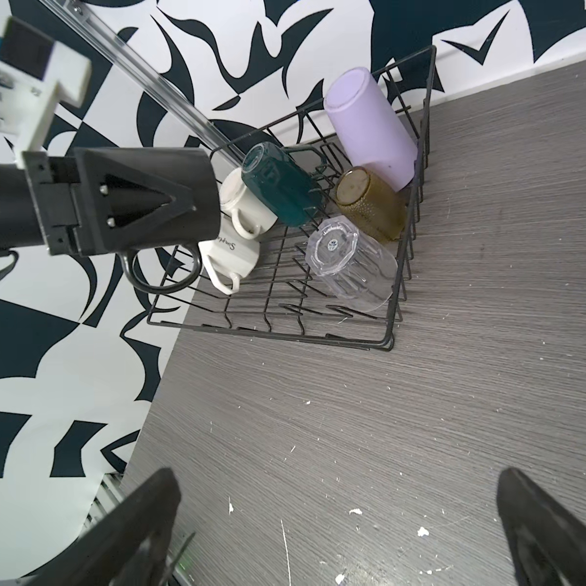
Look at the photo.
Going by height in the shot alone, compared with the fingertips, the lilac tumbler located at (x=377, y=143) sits higher.
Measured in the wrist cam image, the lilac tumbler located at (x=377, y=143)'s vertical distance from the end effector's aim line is 0.06 m up.
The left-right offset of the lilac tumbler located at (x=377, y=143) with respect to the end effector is 0.03 m right.
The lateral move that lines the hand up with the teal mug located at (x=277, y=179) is 0.10 m left.
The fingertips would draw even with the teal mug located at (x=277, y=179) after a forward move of 0.42 m.
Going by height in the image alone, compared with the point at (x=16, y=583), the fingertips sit higher.
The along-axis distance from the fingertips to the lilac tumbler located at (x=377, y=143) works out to 0.37 m.
